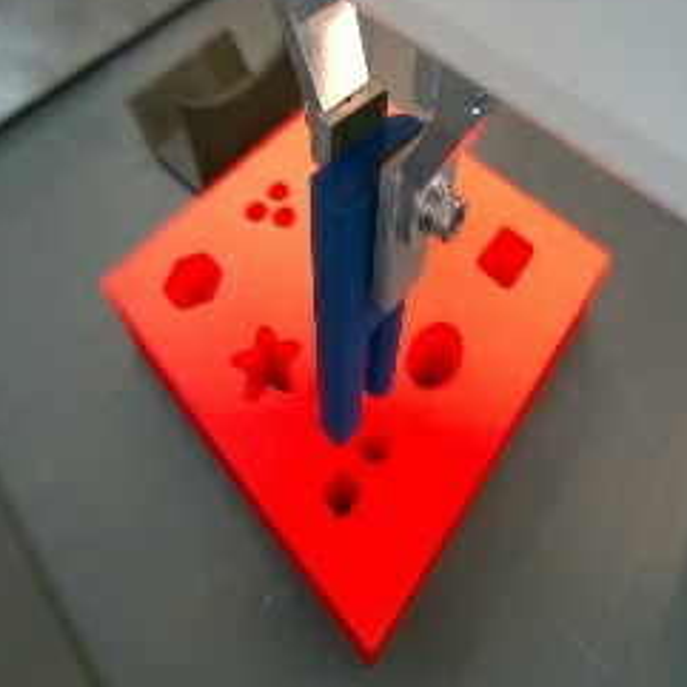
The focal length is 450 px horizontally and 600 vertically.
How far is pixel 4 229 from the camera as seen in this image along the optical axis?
0.377 meters

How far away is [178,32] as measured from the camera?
1.669 ft

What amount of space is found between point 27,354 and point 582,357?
39.3cm

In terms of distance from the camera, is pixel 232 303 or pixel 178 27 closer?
pixel 232 303

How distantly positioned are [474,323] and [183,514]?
19.1 cm

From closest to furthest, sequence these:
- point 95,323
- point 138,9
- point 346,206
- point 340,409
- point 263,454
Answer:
point 346,206 → point 340,409 → point 263,454 → point 95,323 → point 138,9

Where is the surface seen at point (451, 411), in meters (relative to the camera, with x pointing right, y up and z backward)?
(0.057, -0.027, -0.234)

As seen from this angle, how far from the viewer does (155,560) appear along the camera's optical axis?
254 millimetres

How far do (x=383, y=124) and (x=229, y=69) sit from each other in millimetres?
361

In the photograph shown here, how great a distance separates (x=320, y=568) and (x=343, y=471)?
3.8cm

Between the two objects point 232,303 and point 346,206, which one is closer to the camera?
point 346,206

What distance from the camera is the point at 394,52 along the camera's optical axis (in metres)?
0.475

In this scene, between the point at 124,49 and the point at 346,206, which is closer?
the point at 346,206

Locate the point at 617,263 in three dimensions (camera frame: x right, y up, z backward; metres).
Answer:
(0.209, 0.046, -0.338)

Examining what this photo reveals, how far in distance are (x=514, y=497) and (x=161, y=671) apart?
20.8cm

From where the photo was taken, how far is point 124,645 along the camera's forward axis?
0.235 m

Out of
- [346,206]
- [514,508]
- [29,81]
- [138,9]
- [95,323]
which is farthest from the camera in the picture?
[138,9]

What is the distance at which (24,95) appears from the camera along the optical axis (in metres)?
0.438

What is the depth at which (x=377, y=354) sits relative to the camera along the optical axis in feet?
0.614

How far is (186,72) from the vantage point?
0.417 m

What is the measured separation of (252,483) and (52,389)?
0.180 m

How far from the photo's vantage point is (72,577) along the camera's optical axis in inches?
9.87

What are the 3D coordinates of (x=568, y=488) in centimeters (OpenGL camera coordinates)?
(13.4, -6.5, -26.4)
